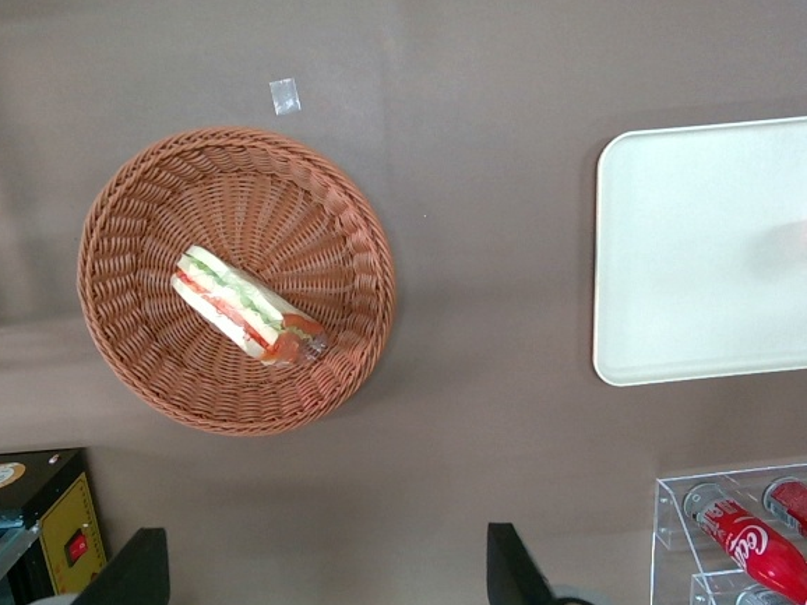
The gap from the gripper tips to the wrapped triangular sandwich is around 32.2 centimeters.
